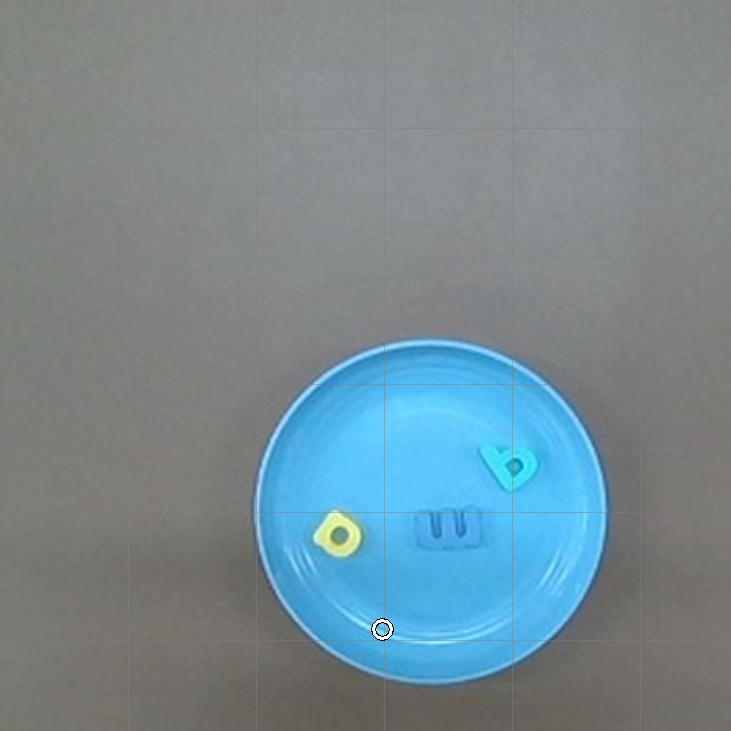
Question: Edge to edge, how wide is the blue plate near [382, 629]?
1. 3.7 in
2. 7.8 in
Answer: 2

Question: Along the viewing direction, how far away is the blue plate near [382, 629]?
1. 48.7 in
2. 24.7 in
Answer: 2

